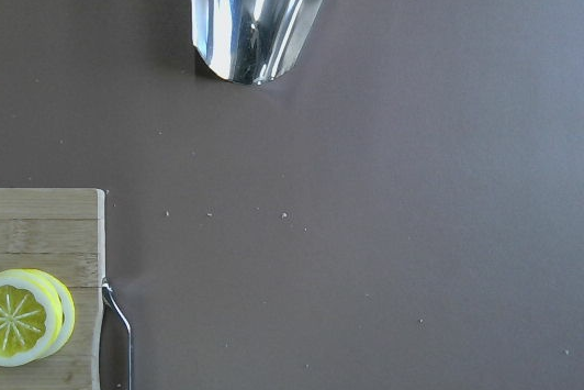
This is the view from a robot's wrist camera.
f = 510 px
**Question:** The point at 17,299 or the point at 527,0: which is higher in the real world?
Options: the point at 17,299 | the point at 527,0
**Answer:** the point at 17,299

